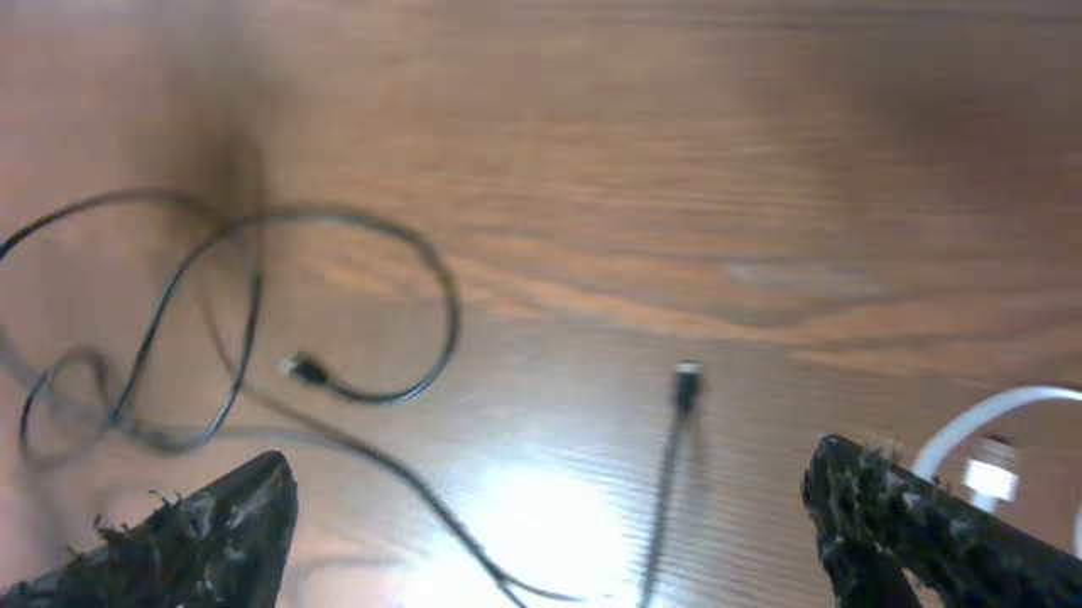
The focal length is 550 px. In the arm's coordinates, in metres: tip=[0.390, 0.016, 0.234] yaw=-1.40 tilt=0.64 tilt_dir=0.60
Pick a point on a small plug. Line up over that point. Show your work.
Small plug: at (688, 369)
Going straight down, the gripper lands at: (660, 417)
Offset right in the picture ~ 0.017 m
Offset up in the picture ~ 0.029 m
Picture right, in the arm's axes = (cos(yaw), sin(yaw)) = (cos(-1.40), sin(-1.40)) = (0.170, -0.985)
Picture up, in the arm's axes = (-sin(yaw), cos(yaw)) = (0.985, 0.170)
Move = offset right * picture right + offset up * picture up = 0.017 * (0.170, -0.985) + 0.029 * (0.985, 0.170) = (0.031, -0.012) m
Target = tip + move = (0.390, 0.016) + (0.031, -0.012) = (0.421, 0.004) m
Distance to move = sqrt(0.031**2 + (-0.012)**2) = 0.033 m
Already lined up (within 0.02 m)? 0.033 >= 0.02, so no
